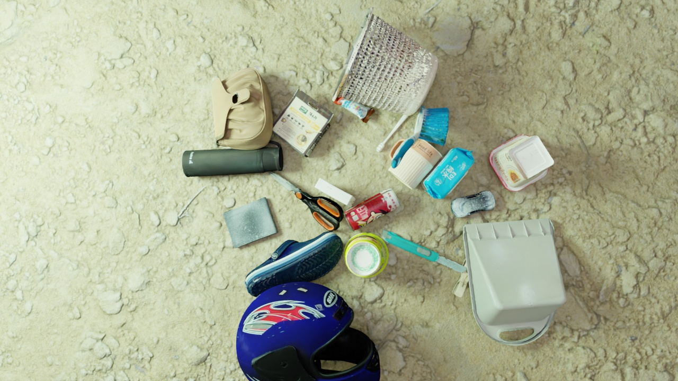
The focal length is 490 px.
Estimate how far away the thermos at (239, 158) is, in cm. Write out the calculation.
Edge pixels: (182, 167), (283, 155)
True span across the line of sight ≈ 25.6 cm
Apparent span = √((283 - 182)² + (167 - 155)²) = 102 px
Distance = focal length · true span / apparent span = 490 · 25.6 / 102 = 123.0 cm
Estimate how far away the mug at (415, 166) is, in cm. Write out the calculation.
Edge pixels: (431, 145), (399, 181)
True span across the line of sight ≈ 11.6 cm
Apparent span = √((431 - 399)² + (181 - 145)²) = 48 px
Distance = focal length · true span / apparent span = 490 · 11.6 / 48 = 118.4 cm
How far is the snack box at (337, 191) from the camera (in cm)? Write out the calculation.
Edge pixels: (316, 182), (353, 203)
True span across the line of sight ≈ 9.9 cm
Apparent span = √((353 - 316)² + (203 - 182)²) = 43 px
Distance = focal length · true span / apparent span = 490 · 9.9 / 43 = 112.8 cm
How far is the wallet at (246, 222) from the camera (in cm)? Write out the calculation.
Edge pixels: (228, 230), (271, 214)
True span across the line of sight ≈ 11.7 cm
Apparent span = √((271 - 228)² + (230 - 214)²) = 46 px
Distance = focal length · true span / apparent span = 490 · 11.7 / 46 = 124.6 cm
